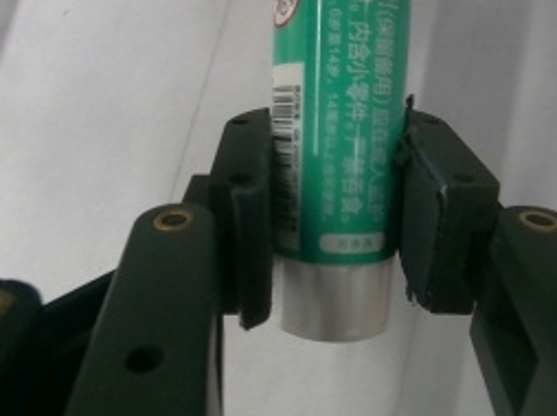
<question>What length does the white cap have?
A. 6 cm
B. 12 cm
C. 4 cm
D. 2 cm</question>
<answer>D</answer>
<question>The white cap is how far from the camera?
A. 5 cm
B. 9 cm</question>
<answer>B</answer>
